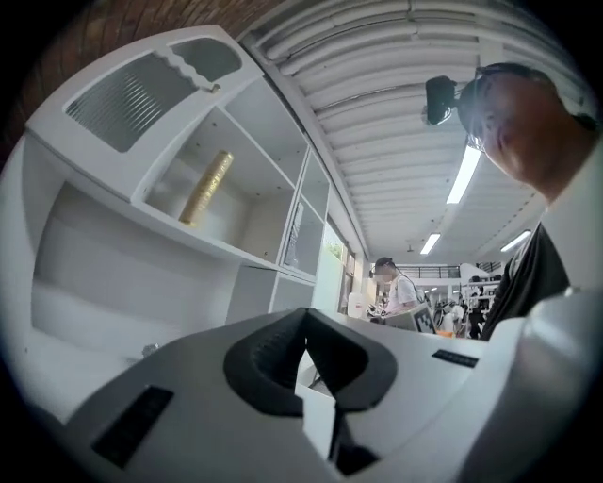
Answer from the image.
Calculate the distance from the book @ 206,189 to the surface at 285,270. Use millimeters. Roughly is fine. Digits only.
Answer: 340
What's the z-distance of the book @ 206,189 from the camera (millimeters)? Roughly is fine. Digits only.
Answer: 275
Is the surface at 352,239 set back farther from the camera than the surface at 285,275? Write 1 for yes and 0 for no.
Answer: 1
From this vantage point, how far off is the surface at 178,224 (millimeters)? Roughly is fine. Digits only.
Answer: 217
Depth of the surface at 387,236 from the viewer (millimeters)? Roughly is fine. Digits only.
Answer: 3388
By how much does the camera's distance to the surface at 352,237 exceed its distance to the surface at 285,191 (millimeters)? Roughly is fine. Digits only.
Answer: 2717
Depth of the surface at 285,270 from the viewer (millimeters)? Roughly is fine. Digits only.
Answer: 481
